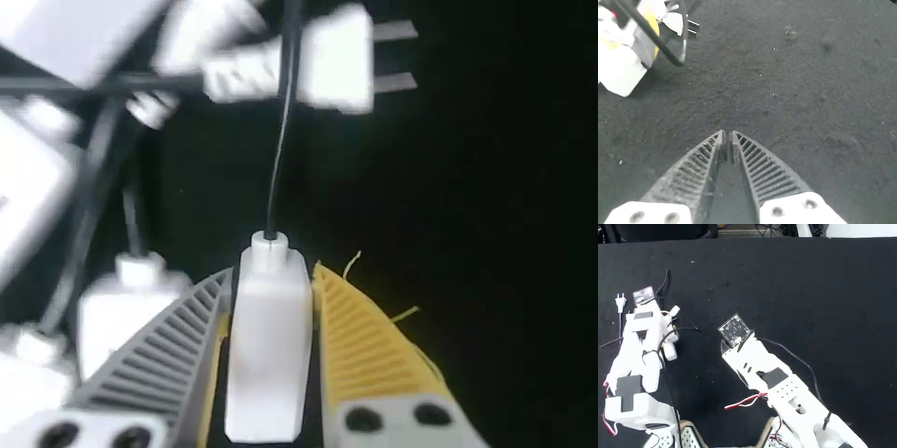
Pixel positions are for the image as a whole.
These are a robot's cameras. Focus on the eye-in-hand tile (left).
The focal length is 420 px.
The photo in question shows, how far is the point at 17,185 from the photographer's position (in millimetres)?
99

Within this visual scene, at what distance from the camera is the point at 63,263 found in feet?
0.381

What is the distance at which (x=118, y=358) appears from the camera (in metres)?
0.086

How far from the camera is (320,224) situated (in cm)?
12.3

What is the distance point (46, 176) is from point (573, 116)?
13.8 cm

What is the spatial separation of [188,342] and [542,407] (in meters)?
0.133

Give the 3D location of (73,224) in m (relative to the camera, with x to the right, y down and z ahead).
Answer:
(-0.055, 0.001, 0.109)

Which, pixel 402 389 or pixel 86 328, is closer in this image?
pixel 402 389

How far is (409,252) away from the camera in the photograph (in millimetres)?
128

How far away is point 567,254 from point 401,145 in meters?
0.064

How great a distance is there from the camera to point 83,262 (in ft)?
0.367

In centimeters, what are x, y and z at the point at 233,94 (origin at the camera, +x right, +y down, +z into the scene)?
(-1.3, -2.9, 9.8)

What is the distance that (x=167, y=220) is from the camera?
12.0cm

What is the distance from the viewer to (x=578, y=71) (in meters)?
0.114

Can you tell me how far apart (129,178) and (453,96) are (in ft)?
0.287

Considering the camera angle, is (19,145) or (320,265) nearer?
(19,145)

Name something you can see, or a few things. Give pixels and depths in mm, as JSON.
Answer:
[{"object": "two-prong plug", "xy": [327, 61], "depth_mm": 98}, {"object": "white corded plug", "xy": [270, 355], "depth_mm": 114}]

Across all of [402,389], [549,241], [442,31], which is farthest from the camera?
[549,241]
